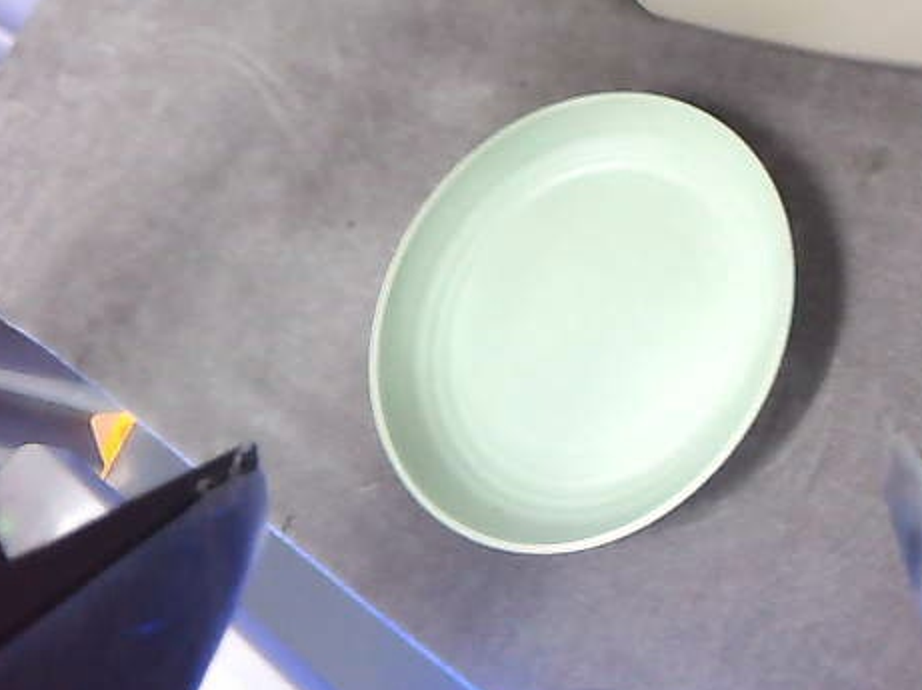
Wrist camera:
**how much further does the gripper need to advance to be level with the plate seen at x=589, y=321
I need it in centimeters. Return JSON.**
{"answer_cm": 23.8}

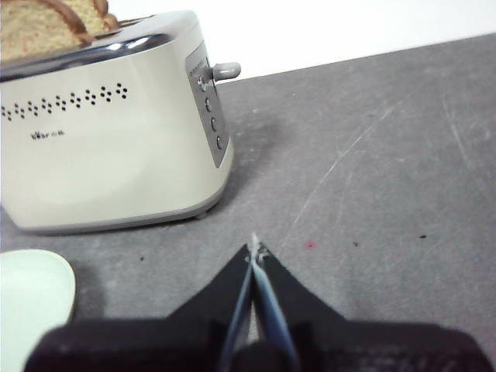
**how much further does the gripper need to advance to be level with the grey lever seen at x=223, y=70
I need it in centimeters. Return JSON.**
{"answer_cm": 26.1}

